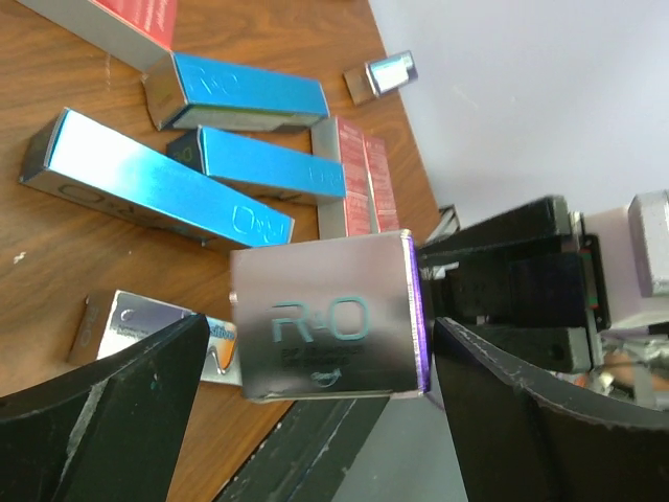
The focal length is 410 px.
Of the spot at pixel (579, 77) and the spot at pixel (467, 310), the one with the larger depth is the spot at pixel (579, 77).
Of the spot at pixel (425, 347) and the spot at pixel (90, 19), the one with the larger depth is the spot at pixel (90, 19).
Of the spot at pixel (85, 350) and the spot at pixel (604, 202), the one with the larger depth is the spot at pixel (604, 202).
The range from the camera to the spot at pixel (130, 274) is 0.297 meters.
